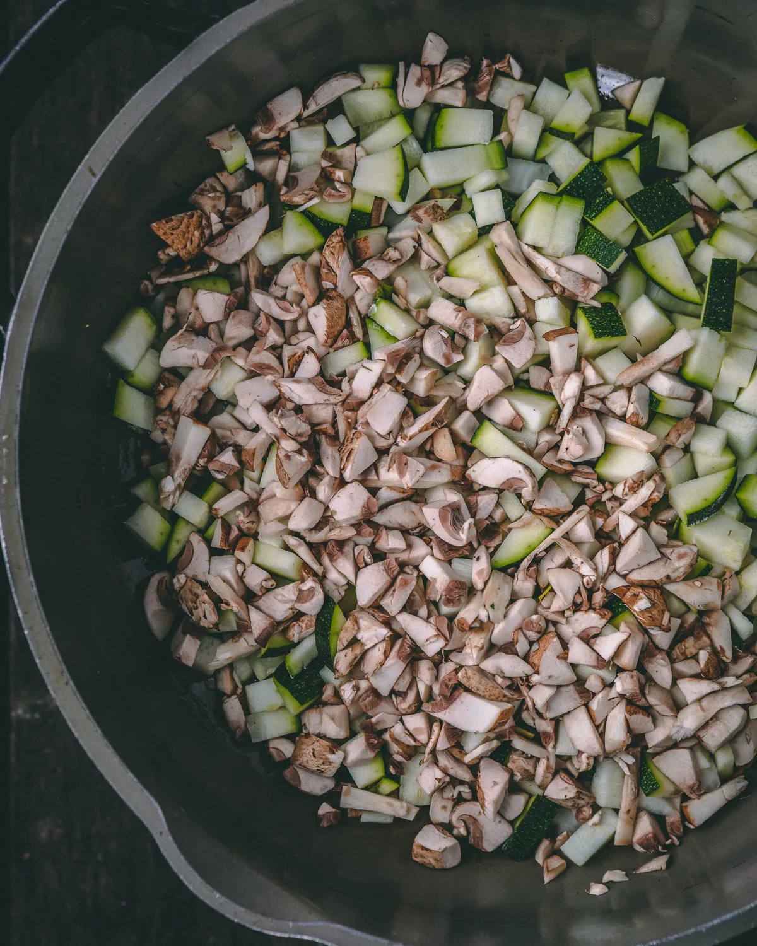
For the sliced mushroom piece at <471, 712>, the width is 1 centimetre.
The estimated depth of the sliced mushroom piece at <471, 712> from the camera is 28 centimetres.
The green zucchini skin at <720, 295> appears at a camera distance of 28 centimetres.
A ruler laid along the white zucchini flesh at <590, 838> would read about 2 centimetres.
